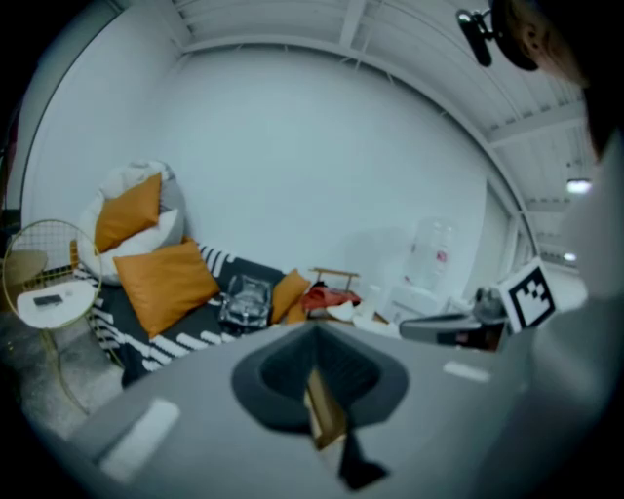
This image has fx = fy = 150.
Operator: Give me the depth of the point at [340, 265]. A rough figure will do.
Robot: Estimated at 105 centimeters.
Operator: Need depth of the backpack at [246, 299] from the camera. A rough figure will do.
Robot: It's roughly 72 centimeters from the lens.
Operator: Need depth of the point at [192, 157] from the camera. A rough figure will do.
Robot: It's about 86 centimeters away.
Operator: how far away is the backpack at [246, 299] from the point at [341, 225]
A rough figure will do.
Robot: The distance is about 77 centimeters.
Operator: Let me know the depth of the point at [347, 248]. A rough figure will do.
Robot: About 104 centimeters.
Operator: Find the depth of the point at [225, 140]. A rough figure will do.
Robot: Its depth is about 88 centimeters.
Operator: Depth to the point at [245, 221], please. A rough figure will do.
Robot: About 96 centimeters.
